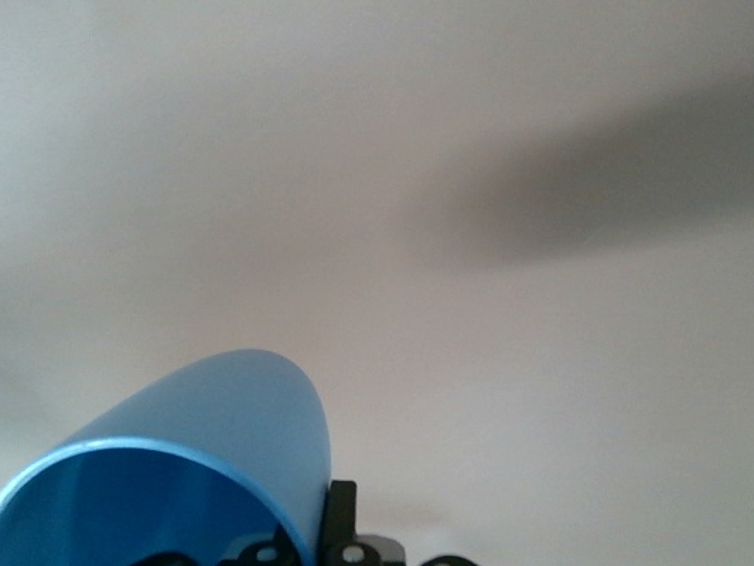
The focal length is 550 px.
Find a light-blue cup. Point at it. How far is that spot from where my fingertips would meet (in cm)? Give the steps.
Where the fingertips would meet: pixel (326, 512), depth ≈ 16.4 cm
Light-blue cup: pixel (212, 456), depth ≈ 11.3 cm
Forward = object depth - fingertip depth = 11.3 - 16.4 = -5.1 cm
Right of the fingertips ≈ -2.0 cm
Down from the fingertips ≈ -3.0 cm
Straight-line distance = √(forward² + right² + down²) = √((-5.1)² + (-2.0)² + (-3.0)²) = 6.2 cm
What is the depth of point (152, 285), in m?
0.474
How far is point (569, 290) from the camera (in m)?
0.352
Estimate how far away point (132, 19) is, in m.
0.322
